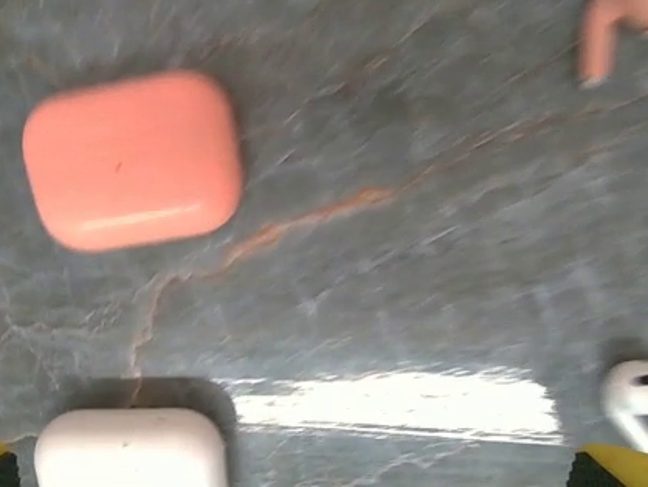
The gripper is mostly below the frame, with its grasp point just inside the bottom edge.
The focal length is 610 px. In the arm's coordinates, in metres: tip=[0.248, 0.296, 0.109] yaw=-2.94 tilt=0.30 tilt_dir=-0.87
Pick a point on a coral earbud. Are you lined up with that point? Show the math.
Coral earbud: at (633, 14)
Going straight down, the gripper lands at: (337, 303)
Error right in the image ≈ 0.074 m
Error up in the image ≈ 0.080 m
Image right, in the arm's axes = (cos(yaw), sin(yaw)) = (cos(-2.94), sin(-2.94)) = (-0.980, -0.200)
Image up, in the arm's axes = (-sin(yaw), cos(yaw)) = (0.200, -0.980)
Move = error right * image right + error up * image up = 0.074 * (-0.980, -0.200) + 0.080 * (0.200, -0.980) = (-0.057, -0.093) m
New position = tip + move = (0.248, 0.296) + (-0.057, -0.093) = (0.191, 0.203) m
Distance to move = sqrt((-0.057)^2 + (-0.093)^2) = 0.109 m
Lined up (within 0.02 m)? 0.109 >= 0.02, so no
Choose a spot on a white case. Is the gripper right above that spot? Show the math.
White case: at (132, 475)
Going straight down, the gripper lands at: (337, 303)
Error right in the image ≈ -0.058 m
Error up in the image ≈ -0.049 m
Image right, in the arm's axes = (cos(yaw), sin(yaw)) = (cos(-2.94), sin(-2.94)) = (-0.980, -0.200)
Image up, in the arm's axes = (-sin(yaw), cos(yaw)) = (0.200, -0.980)
Move = error right * image right + error up * image up = -0.058 * (-0.980, -0.200) + (-0.049) * (0.200, -0.980) = (0.047, 0.060) m
New position = tip + move = (0.248, 0.296) + (0.047, 0.060) = (0.295, 0.356) m
Distance to move = sqrt(0.047^2 + 0.060^2) = 0.076 m
Lined up (within 0.02 m)? 0.076 >= 0.02, so no
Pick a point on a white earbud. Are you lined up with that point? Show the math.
White earbud: at (644, 396)
Going straight down, the gripper lands at: (337, 303)
Error right in the image ≈ 0.086 m
Error up in the image ≈ -0.022 m
Image right, in the arm's axes = (cos(yaw), sin(yaw)) = (cos(-2.94), sin(-2.94)) = (-0.980, -0.200)
Image up, in the arm's axes = (-sin(yaw), cos(yaw)) = (0.200, -0.980)
Move = error right * image right + error up * image up = 0.086 * (-0.980, -0.200) + (-0.022) * (0.200, -0.980) = (-0.089, 0.004) m
New position = tip + move = (0.248, 0.296) + (-0.089, 0.004) = (0.159, 0.300) m
Distance to move = sqrt((-0.089)^2 + 0.004^2) = 0.089 m
Lined up (within 0.02 m)? 0.089 >= 0.02, so no
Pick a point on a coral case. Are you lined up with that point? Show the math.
Coral case: at (132, 158)
Going straight down, the gripper lands at: (337, 303)
Error right in the image ≈ -0.053 m
Error up in the image ≈ 0.044 m
Image right, in the arm's axes = (cos(yaw), sin(yaw)) = (cos(-2.94), sin(-2.94)) = (-0.980, -0.200)
Image up, in the arm's axes = (-sin(yaw), cos(yaw)) = (0.200, -0.980)
Move = error right * image right + error up * image up = -0.053 * (-0.980, -0.200) + 0.044 * (0.200, -0.980) = (0.061, -0.033) m
New position = tip + move = (0.248, 0.296) + (0.061, -0.033) = (0.309, 0.263) m
Distance to move = sqrt(0.061^2 + (-0.033)^2) = 0.069 m
Lined up (within 0.02 m)? 0.069 >= 0.02, so no
